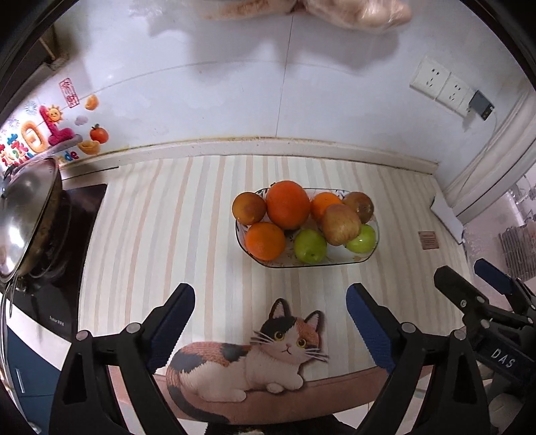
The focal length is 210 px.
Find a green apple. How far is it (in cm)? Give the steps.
Location: (310, 243)
Edges: (310, 229), (310, 263)
Apparent span = 263 − 229 = 34 px
Actual span ≈ 5.6 cm
Distance from the camera = focal length × actual span ÷ apparent span = 210 × 5.6 ÷ 34 = 34.6 cm
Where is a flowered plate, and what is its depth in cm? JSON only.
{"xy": [337, 254], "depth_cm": 35.7}
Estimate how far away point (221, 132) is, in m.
0.420
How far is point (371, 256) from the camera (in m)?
0.379
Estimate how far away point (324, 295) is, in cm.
33.9
